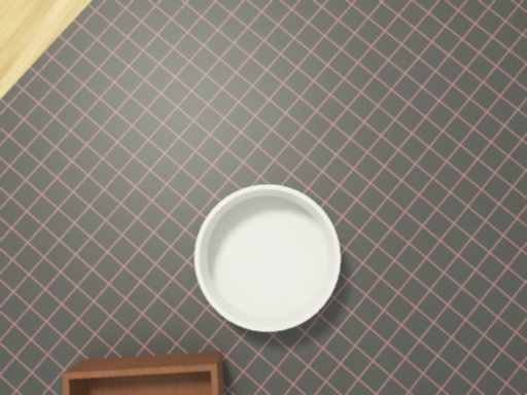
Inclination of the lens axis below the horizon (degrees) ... 84
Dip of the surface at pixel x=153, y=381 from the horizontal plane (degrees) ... 0
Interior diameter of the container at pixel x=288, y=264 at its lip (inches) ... 3
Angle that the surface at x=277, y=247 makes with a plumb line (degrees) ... 90
